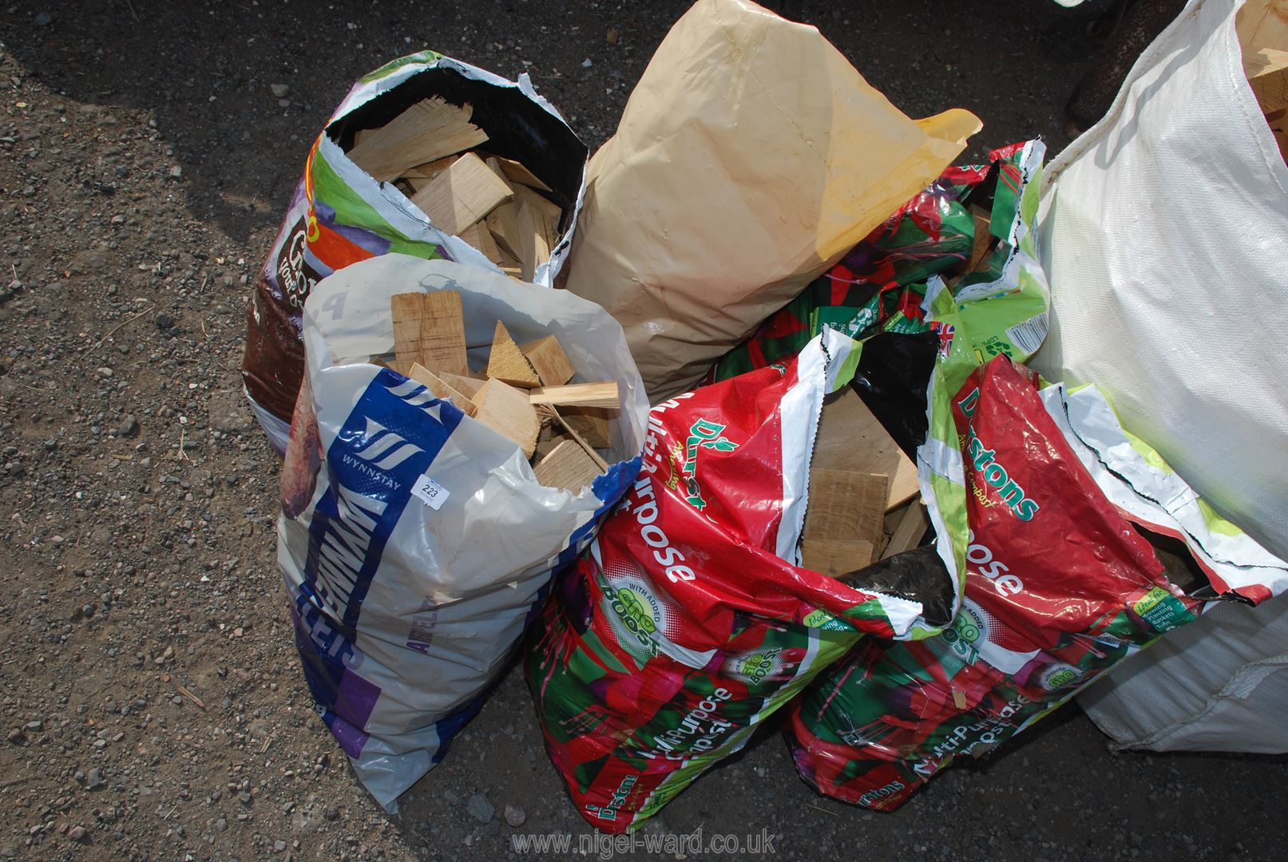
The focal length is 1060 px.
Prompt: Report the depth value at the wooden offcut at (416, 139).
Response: I'd say 133.4 cm.

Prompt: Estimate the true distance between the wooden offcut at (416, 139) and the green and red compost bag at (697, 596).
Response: 68.7 cm

